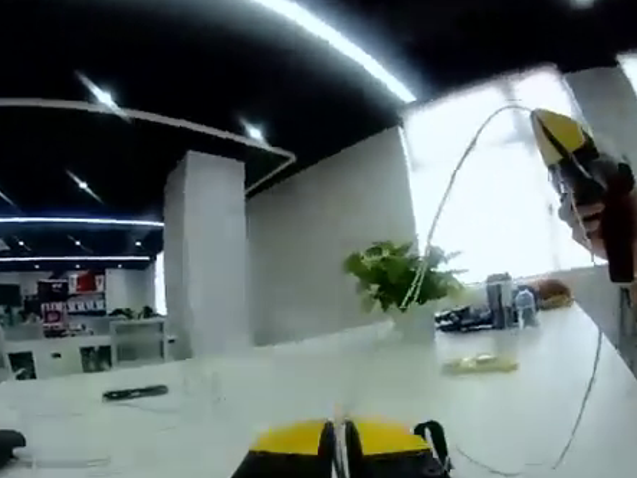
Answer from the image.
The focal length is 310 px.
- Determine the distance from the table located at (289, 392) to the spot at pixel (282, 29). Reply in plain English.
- Roughly 2.31 meters.
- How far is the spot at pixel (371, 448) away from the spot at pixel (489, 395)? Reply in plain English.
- ~0.38 meters
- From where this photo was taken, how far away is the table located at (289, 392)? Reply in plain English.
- Looks like 0.48 meters.
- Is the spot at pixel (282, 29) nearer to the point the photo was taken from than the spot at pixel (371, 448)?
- No
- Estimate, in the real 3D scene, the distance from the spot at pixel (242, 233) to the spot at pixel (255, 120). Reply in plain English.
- Somewhere around 1.15 meters.
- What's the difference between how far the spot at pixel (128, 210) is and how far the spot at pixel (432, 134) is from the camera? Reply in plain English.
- The gap is 1.51 meters.
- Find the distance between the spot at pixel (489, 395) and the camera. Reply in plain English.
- Estimated at 0.34 meters.
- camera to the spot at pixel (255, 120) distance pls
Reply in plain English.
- That's 2.81 meters.
